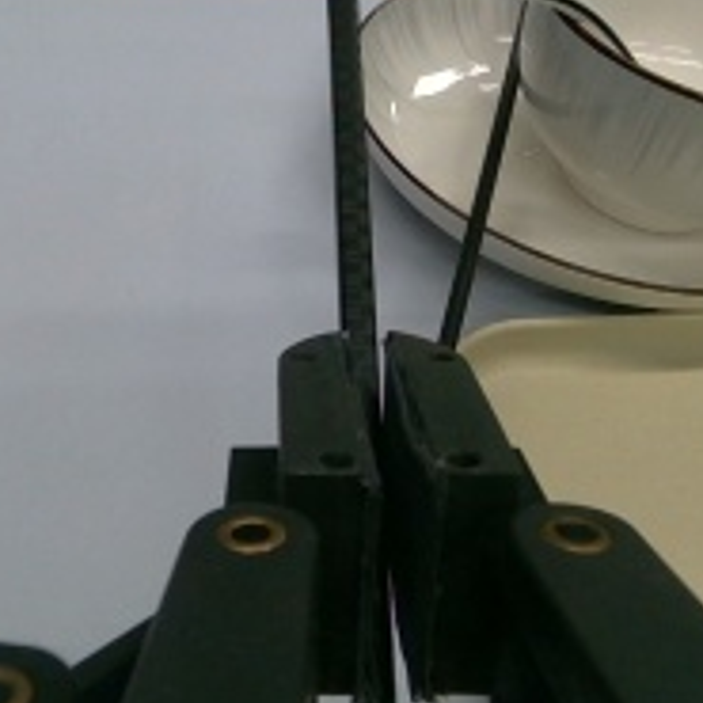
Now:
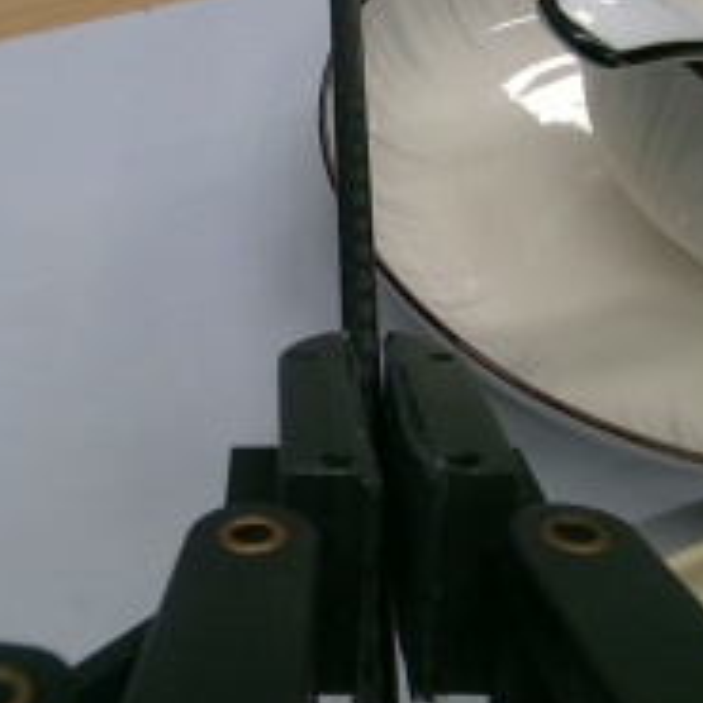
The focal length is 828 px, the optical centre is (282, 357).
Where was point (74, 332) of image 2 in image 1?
[154, 153]
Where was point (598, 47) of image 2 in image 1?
out of view
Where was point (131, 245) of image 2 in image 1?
[202, 115]
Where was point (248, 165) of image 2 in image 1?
[291, 89]
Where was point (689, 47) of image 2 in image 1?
out of view
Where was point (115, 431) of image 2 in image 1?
[170, 208]
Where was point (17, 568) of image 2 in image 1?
[92, 261]
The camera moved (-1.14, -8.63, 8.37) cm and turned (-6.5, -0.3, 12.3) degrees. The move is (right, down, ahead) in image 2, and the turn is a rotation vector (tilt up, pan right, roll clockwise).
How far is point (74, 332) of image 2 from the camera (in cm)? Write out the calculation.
In image 1: (154, 153)
Lens distortion: small
Corrected for the turn = (154, 153) rotated by (6.5, 0.3, -12.3) degrees = (102, 84)
Parallax in y = 84 - 332 = -248 px
Pixels from centre = 84 - 357 = -273 px
Depth = (focal length · move down - pixels from centre · move ahead) / parallax = (828 · (-8.63) - (-273) · 8.37) / (-248) = (-7145.64 - (-2285.01)) / (-248) = -4860.63 / (-248) = 19.6 cm
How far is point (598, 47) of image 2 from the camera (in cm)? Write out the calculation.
In image 1: out of view, so can't triangulate
Estimated depth ≈ 11.0 cm
